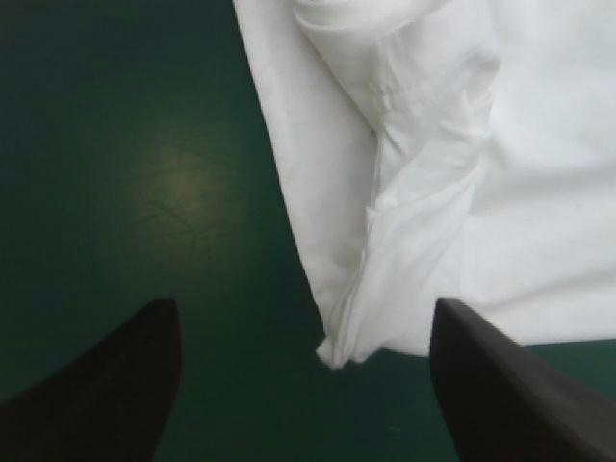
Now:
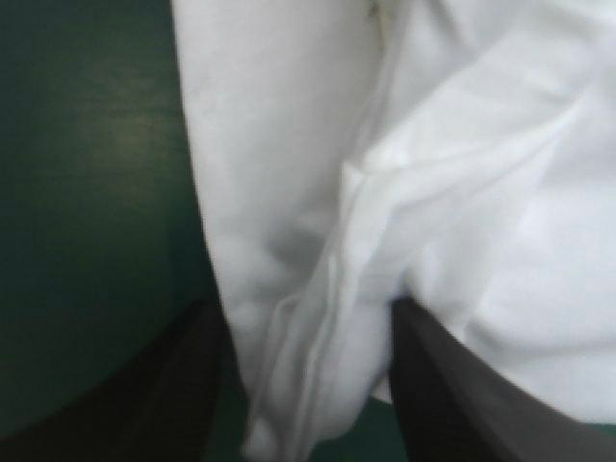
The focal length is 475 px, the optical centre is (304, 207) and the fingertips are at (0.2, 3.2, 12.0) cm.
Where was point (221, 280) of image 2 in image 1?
[311, 280]
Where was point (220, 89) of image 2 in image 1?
[300, 180]
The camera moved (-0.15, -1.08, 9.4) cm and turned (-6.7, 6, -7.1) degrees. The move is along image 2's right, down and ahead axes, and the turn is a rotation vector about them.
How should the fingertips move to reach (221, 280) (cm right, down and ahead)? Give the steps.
Match in image 1: (311, 280)
Lens distortion: small
Corrected for the turn = (311, 280) rotated by (6.7, -6, 7.1) degrees = (256, 221)
Parallax in y = 221 - 280 = -59 px
Pixels from centre = 221 - 207 = 14 px
Depth = (focal length * move down - pixels from centre * move ahead) / parallax = (475 * (-1.08) - 14 * 9.4) / (-59) = (-513 - 131.6) / (-59) = -644.6 / (-59) = 10.9 cm
Right of the camera = (x - centre x) * depth / focal length = (221 - 304) * 10.9 / 475 = -1.9 cm
Down from the camera = (y - centre y) * depth / focal length = (280 - 207) * 10.9 / 475 = 1.7 cm
Offset = (right, down, depth) - fingertips = (-1.9, 1.7, 10.9) - (0.2, 3.2, 12.0) = (-2.1, -1.5, -1.1) cm
Between the fingers? no
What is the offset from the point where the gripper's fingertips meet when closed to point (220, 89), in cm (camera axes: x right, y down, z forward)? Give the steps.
Match in image 1: (300, 180)
Lens distortion: small
Corrected for the turn = (300, 180) rotated by (6.7, -6, 7.1) degrees = (257, 120)
Parallax in x = 257 - 220 = 37 px
Pixels from centre = 257 - 304 = -47 px
Depth = (focal length * move right - pixels from centre * move ahead) / parallax = (475 * (-0.15) - (-47) * 9.4) / 37 = (-71.25 - (-441.8)) / 37 = 370.55 / 37 = 10.0 cm
Right of the camera = (x - centre x) * depth / focal length = (220 - 304) * 10.0 / 475 = -1.8 cm
Down from the camera = (y - centre y) * depth / focal length = (89 - 207) * 10.0 / 475 = -2.5 cm
Offset = (right, down, depth) - fingertips = (-1.8, -2.5, 10.0) - (0.2, 3.2, 12.0) = (-2.0, -5.7, -2.0) cm
Between the fingers? no
